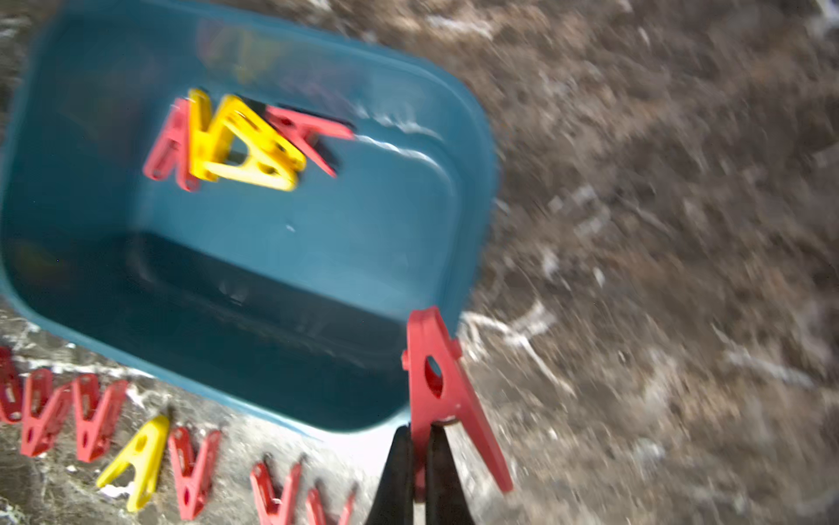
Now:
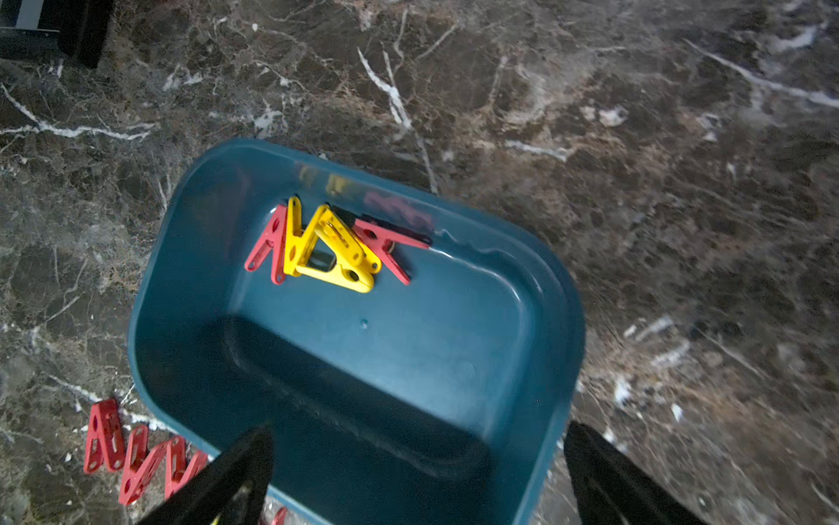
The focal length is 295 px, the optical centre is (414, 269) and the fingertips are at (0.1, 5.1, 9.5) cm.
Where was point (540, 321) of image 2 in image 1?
[467, 197]
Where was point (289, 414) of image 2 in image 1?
[212, 326]
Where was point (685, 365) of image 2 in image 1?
[605, 230]
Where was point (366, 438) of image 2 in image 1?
[297, 341]
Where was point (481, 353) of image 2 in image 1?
[414, 243]
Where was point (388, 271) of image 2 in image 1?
[313, 166]
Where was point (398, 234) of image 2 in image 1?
[318, 119]
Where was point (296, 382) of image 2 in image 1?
[219, 296]
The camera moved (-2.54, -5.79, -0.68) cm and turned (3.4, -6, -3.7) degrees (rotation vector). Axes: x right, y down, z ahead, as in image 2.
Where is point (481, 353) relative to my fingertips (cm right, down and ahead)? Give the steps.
In image 1: (414, 243)
Lens distortion: small, but non-square pixels can throw off triangulation
Depth by eye ≈ 19.9 cm
Right of the camera ≈ 4.5 cm
Down from the camera ≈ 5.3 cm
From the fingertips = (right, down, depth) - fingertips = (4.5, 5.3, 19.9) - (0.1, 5.1, 9.5) = (4.4, 0.2, 10.4) cm
Between the fingers? no
